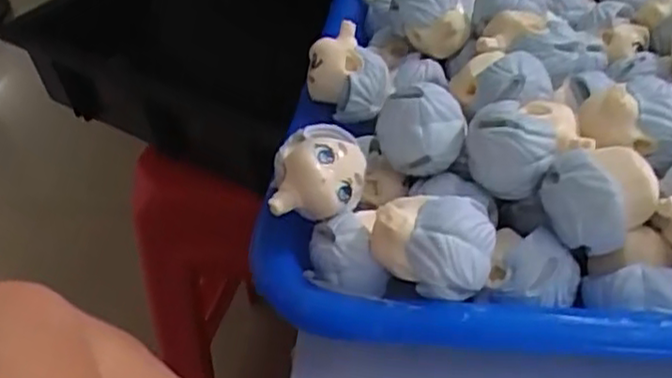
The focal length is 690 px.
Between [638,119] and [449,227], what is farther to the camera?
[638,119]

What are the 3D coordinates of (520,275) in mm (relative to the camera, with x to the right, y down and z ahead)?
(42, 20, 160)

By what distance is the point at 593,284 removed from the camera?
0.531 feet

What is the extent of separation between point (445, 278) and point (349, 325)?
0.082 feet

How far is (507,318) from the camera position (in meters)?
0.153

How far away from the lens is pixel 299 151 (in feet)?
0.556

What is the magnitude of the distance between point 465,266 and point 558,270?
0.027 meters

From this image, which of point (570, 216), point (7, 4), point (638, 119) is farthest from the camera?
point (7, 4)

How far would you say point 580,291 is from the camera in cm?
16.4

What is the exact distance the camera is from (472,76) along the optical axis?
19.4 cm

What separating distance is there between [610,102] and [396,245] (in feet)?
0.221

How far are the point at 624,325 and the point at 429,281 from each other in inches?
1.65

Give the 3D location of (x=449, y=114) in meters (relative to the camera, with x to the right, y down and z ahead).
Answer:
(0.029, -0.019, 0.179)

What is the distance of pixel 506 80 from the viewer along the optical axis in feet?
0.602

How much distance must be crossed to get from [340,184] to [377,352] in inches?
1.56

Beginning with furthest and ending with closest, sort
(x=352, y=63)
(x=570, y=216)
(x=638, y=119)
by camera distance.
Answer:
(x=352, y=63), (x=638, y=119), (x=570, y=216)

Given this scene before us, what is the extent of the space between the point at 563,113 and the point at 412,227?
5.0 centimetres

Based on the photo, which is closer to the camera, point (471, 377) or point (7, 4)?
point (471, 377)

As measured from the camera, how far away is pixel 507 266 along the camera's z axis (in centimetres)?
16.2

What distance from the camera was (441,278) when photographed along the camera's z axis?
5.99 inches

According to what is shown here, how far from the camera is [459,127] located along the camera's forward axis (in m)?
0.179

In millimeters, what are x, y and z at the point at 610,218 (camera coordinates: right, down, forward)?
(60, 6, 152)

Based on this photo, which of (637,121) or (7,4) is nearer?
(637,121)
